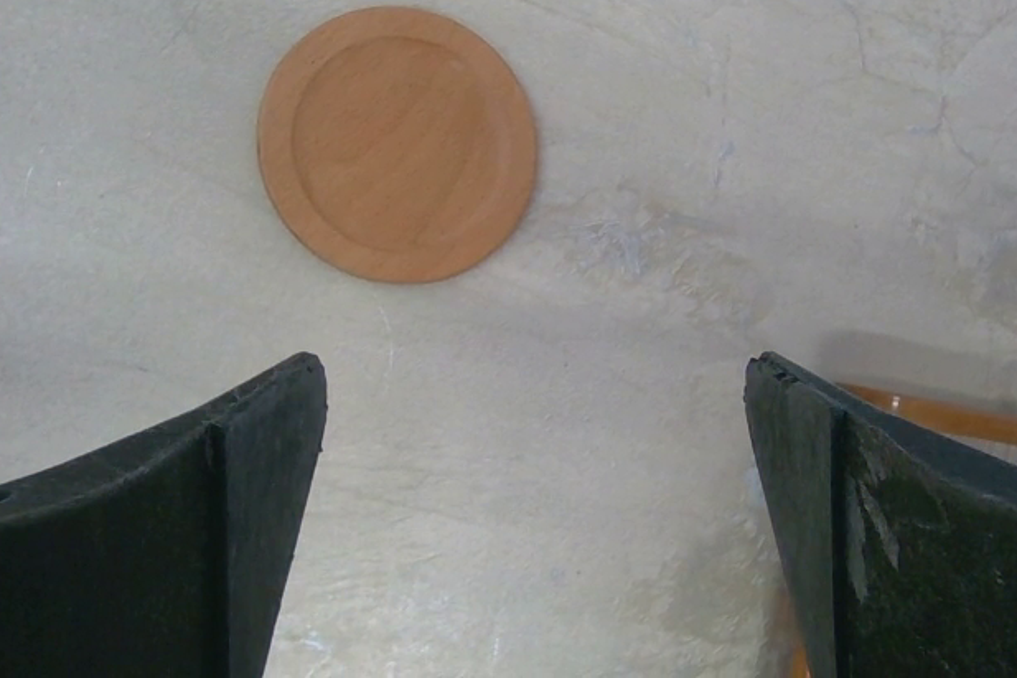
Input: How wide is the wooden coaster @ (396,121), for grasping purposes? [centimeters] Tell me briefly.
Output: The estimated width of the wooden coaster @ (396,121) is 8.9 cm.
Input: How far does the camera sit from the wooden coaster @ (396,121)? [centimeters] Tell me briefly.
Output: From the viewpoint of this photo, the wooden coaster @ (396,121) is 23.2 cm away.
